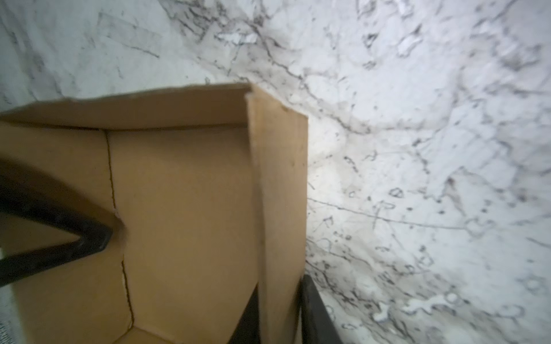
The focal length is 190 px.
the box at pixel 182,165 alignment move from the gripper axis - left 6 cm, then up 4 cm
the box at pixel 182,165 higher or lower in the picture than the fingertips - higher
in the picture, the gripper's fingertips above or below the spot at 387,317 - above
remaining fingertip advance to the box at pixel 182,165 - 4 cm
